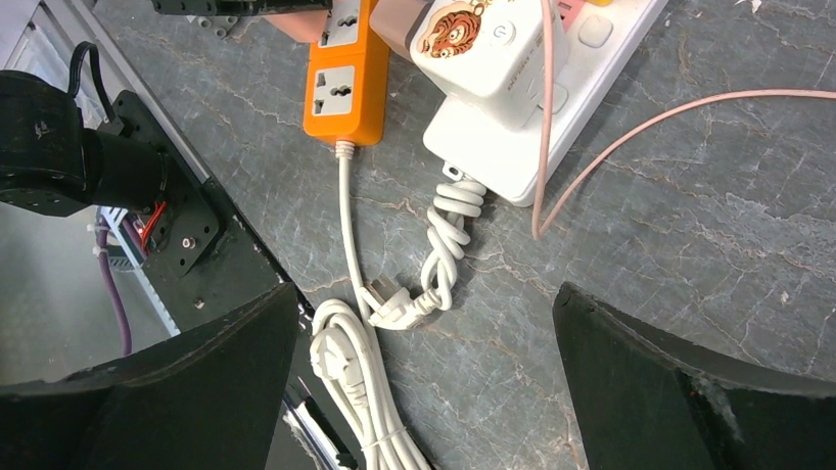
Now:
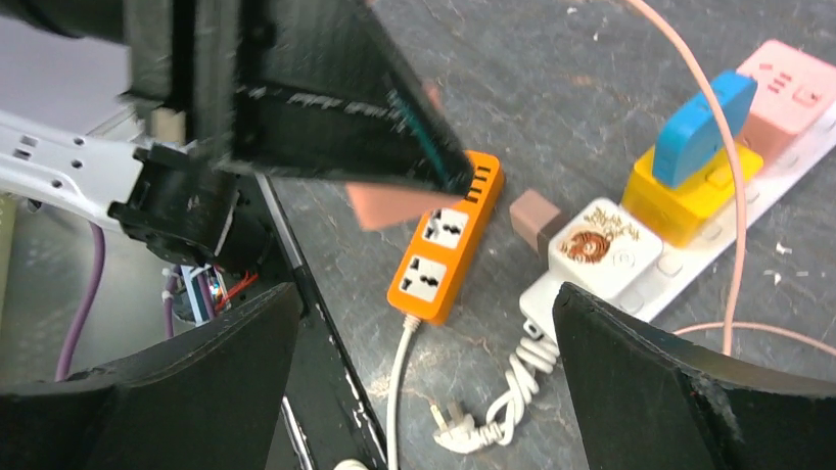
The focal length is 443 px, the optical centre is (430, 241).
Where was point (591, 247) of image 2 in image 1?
[458, 33]
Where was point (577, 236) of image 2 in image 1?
[439, 25]
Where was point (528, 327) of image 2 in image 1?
[448, 170]
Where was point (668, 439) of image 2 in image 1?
on the gripper
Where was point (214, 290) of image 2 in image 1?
[140, 232]
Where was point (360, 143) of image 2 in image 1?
out of view
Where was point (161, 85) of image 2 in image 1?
moved
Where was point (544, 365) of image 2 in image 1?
[467, 208]
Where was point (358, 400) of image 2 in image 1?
[297, 303]
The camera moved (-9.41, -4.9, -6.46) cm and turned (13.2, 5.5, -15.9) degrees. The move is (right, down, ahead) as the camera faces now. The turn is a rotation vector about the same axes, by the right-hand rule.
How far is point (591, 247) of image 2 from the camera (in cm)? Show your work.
Match in image 1: (458, 33)
Lens distortion: small
Without the rotation = (458, 33) rotated by (-13.2, -5.5, 15.9) degrees = (453, 155)
Parallax in x = 453 - 591 = -138 px
Pixels from centre = 453 - 430 = 23 px
Depth = (focal length × move right - pixels from centre × move ahead) / parallax = (443 × (-9.41) - 23 × (-6.46)) / (-138) = (-4168.63 - (-148.58)) / (-138) = -4020.05 / (-138) = 29.1 cm
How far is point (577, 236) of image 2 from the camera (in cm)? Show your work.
Match in image 1: (439, 25)
Lens distortion: small
Without the rotation = (439, 25) rotated by (-13.2, -5.5, 15.9) degrees = (439, 144)
Parallax in x = 439 - 577 = -138 px
Pixels from centre = 439 - 430 = 9 px
Depth = (focal length × move right - pixels from centre × move ahead) / parallax = (443 × (-9.41) - 9 × (-6.46)) / (-138) = (-4168.63 - (-58.14)) / (-138) = -4110.49 / (-138) = 29.8 cm
